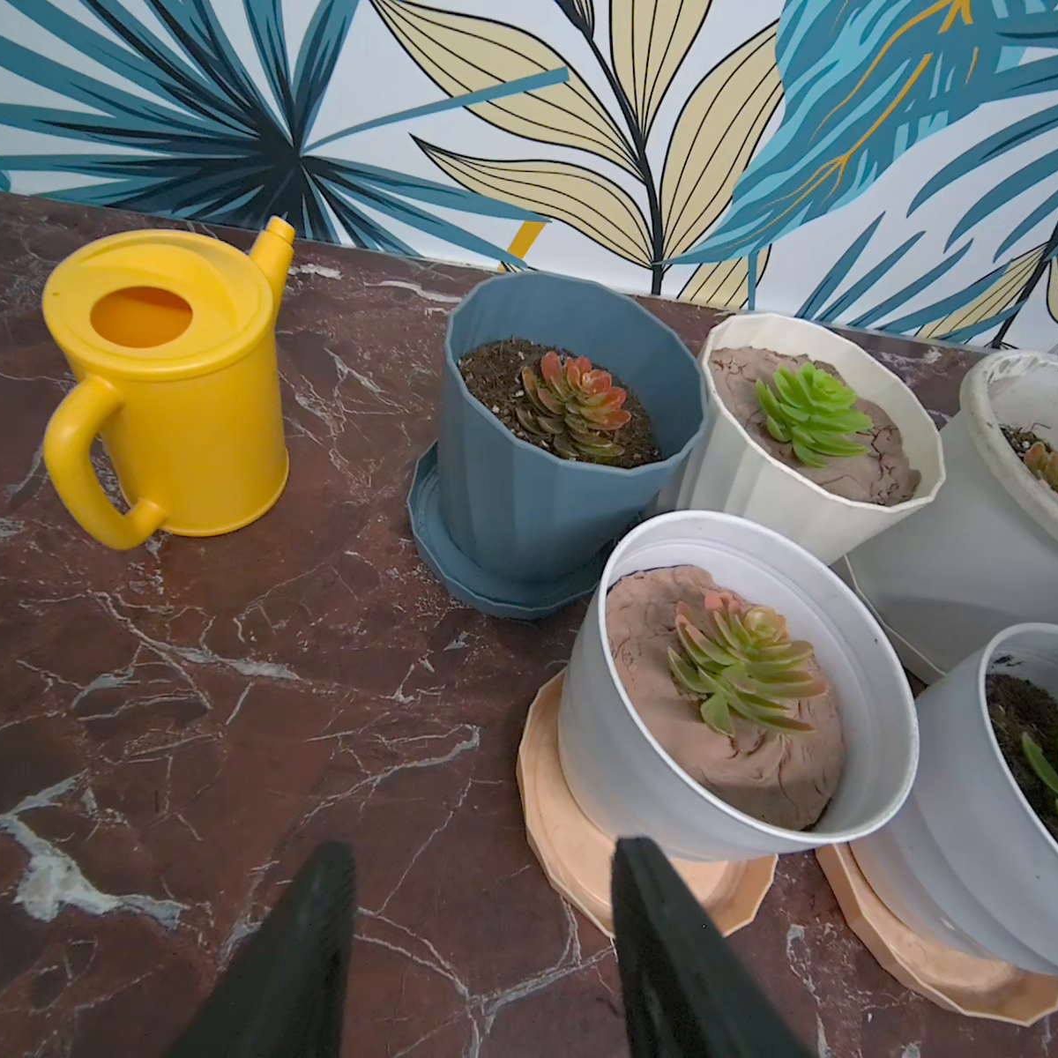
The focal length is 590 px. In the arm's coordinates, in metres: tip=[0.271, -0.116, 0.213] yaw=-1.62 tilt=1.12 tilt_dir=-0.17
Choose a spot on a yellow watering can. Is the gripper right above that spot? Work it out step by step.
Yellow watering can: pixel (167, 403)
Spot straight below the gripper: (364, 948)
Error right in the image ~ -0.117 m
Error up in the image ~ 0.182 m
Image right, in the arm's axes = (cos(yaw), sin(yaw)) = (cos(-1.62), sin(-1.62)) = (-0.049, -0.999)
Image up, in the arm's axes = (-sin(yaw), cos(yaw)) = (0.999, -0.049)
Move = error right * image right + error up * image up = -0.117 * (-0.049, -0.999) + 0.182 * (0.999, -0.049) = (0.188, 0.108) m
Target = tip + move = (0.271, -0.116) + (0.188, 0.108) = (0.459, -0.008) m
Length of the move = sqrt(0.188**2 + 0.108**2) = 0.217 m
Lined up (within 0.02 m)? 0.217 >= 0.02, so no
